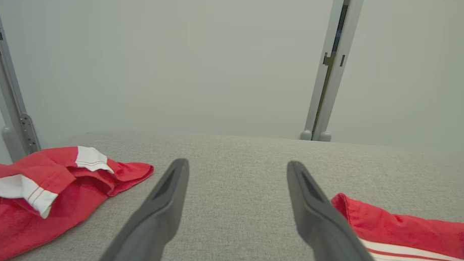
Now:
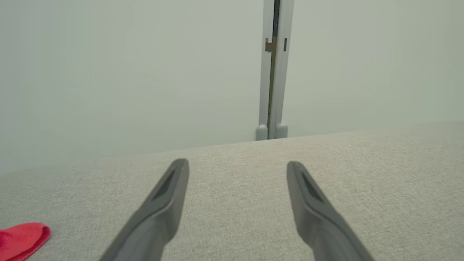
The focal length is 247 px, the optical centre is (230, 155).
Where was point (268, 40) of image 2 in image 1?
[327, 54]
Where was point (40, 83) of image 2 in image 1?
[129, 65]
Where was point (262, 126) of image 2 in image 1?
[307, 131]
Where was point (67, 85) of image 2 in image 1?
[150, 70]
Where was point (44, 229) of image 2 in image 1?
[150, 167]
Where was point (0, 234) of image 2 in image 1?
[121, 165]
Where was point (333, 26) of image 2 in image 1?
[391, 49]
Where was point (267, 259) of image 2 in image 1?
hidden
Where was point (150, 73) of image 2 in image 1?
[218, 70]
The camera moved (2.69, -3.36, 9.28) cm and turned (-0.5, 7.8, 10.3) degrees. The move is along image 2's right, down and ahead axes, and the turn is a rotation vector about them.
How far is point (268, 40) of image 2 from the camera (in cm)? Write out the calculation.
Match in image 1: (327, 54)
Lens distortion: small
Corrected for the turn = (327, 54) rotated by (0.5, -7.8, -10.3) degrees = (272, 43)
Parallax in x = 272 - 268 = 4 px, too small to triangulate
Depth by eye: about 69.9 cm
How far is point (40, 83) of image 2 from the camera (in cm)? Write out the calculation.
Match in image 1: (129, 65)
Lens distortion: too large to triangulate
Depth by eye: about 61.5 cm
